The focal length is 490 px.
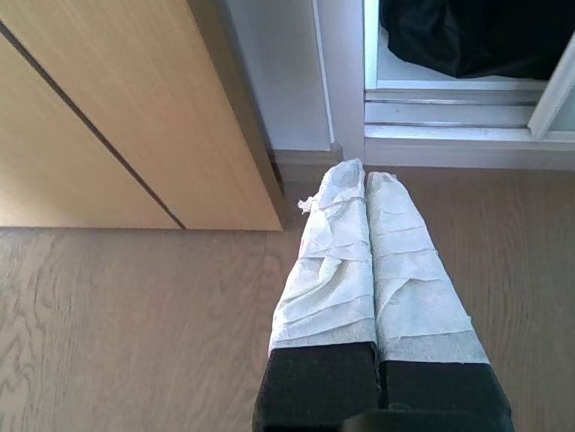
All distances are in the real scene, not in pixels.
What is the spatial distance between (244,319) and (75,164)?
1.055 ft

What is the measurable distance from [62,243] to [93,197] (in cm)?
19.4

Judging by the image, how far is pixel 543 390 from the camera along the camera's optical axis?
64.4cm

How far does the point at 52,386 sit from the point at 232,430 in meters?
0.279

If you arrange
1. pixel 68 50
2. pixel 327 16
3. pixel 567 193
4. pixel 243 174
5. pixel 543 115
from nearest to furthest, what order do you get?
pixel 68 50, pixel 327 16, pixel 243 174, pixel 543 115, pixel 567 193

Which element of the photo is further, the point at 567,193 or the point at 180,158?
the point at 567,193

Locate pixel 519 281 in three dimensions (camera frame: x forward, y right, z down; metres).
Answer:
(0.705, 0.343, 0.096)

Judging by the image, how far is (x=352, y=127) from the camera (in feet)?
2.344

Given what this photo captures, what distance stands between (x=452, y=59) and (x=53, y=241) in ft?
2.293

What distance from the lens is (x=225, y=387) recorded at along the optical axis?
0.702m

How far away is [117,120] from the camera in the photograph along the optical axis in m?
0.495

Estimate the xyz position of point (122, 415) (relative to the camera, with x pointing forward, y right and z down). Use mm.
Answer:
(707, -231, 280)

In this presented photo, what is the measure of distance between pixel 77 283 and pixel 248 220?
302 mm

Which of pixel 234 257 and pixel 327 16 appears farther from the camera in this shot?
pixel 234 257

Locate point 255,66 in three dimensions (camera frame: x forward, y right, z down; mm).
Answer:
(576, -37, -177)

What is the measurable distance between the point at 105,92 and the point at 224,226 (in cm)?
34.6

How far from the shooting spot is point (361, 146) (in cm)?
76.1

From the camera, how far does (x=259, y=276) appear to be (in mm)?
762

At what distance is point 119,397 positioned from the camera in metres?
0.717

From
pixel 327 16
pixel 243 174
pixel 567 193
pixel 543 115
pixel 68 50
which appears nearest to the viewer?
pixel 68 50

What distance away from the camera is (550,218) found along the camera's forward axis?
0.736 metres

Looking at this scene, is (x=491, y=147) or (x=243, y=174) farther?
(x=491, y=147)

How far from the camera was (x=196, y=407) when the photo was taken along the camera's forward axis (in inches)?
27.47
